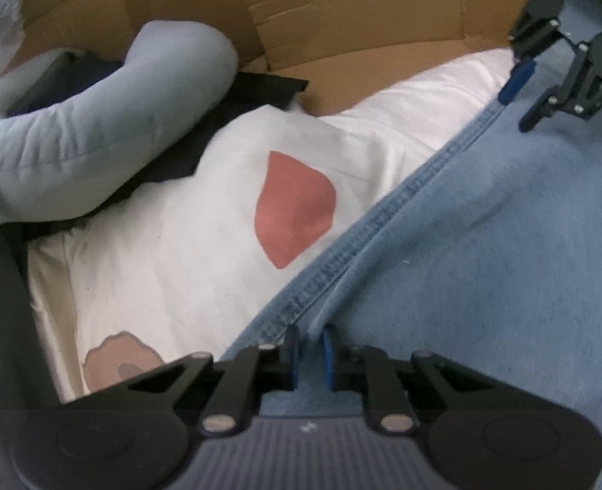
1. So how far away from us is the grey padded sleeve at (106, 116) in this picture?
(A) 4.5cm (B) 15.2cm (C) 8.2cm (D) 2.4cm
B
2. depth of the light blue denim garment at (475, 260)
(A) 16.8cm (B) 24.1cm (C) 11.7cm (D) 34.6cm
A
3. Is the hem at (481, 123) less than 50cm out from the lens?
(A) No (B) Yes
B
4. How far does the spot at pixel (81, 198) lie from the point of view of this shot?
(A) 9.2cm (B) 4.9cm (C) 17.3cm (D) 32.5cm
C
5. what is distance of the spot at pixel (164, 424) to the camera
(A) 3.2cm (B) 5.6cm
B
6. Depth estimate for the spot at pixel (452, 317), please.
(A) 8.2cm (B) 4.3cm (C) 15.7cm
C
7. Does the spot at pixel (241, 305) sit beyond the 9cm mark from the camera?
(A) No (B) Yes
B
